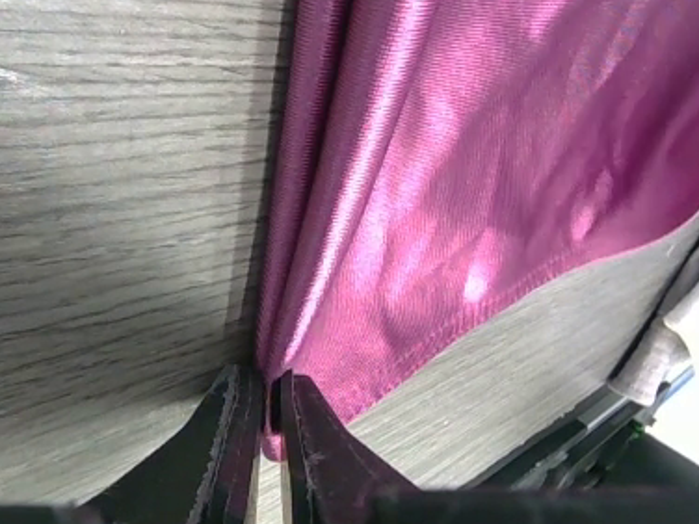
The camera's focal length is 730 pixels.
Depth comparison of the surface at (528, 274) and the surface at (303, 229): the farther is the surface at (528, 274).
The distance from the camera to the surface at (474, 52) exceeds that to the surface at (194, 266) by 3.2 centimetres.
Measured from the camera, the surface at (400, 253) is 17.1 centimetres away.
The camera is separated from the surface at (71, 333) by 10.9 centimetres.
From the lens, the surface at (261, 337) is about 14.6 centimetres away.
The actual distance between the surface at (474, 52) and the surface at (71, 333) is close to 9.9 centimetres.
